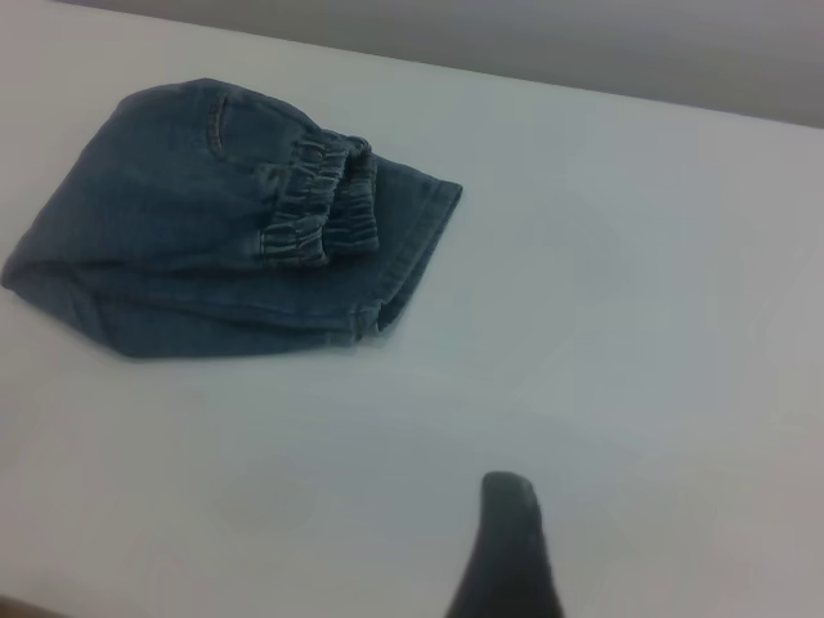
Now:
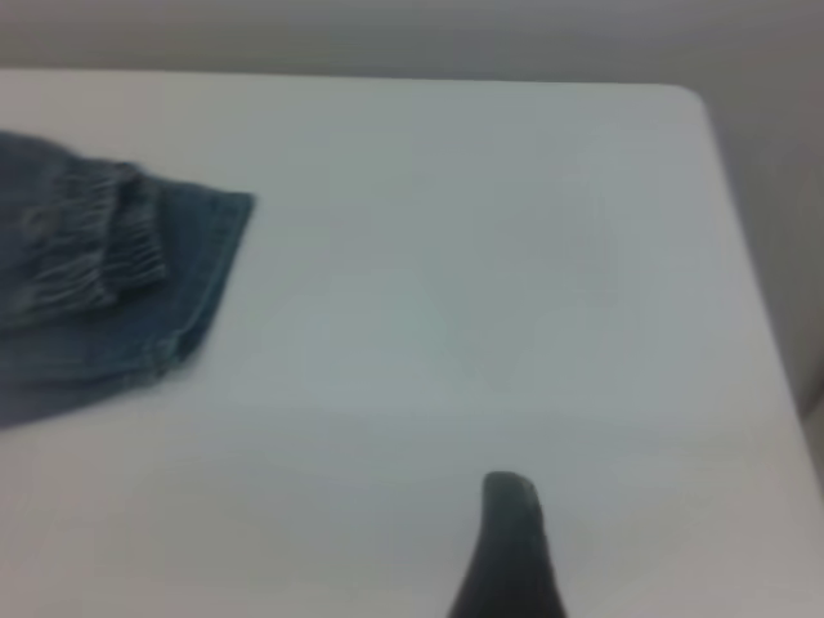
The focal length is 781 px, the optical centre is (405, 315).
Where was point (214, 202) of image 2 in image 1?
[426, 187]
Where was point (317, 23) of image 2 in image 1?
[545, 30]
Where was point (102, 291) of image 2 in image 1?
[321, 251]
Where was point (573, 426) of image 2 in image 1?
[758, 471]
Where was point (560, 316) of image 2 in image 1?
[759, 357]
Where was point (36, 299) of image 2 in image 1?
[263, 248]
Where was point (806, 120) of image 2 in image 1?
out of view
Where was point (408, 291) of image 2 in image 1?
[602, 304]
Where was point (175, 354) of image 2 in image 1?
[375, 322]
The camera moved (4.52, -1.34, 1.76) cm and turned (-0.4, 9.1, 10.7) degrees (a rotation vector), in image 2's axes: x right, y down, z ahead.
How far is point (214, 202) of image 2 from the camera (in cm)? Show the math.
In image 1: (426, 187)
Lens distortion: small
With the camera's turn undone = (426, 187) rotated by (0.4, -9.1, -10.7) degrees = (277, 190)
Disparity in x = 277 − 214 = 63 px
Pixels from centre = 277 − 405 = -128 px
Depth = (focal length × move right − pixels from centre × move ahead) / disparity = (781 × 4.52 − (-128) × 1.76) / 63 = (3530.12 − (-225.28)) / 63 = 3755.4 / 63 = 59.6 cm
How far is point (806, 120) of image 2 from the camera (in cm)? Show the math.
In image 1: out of view, so can't triangulate
Depth by eye ≈ 77.3 cm
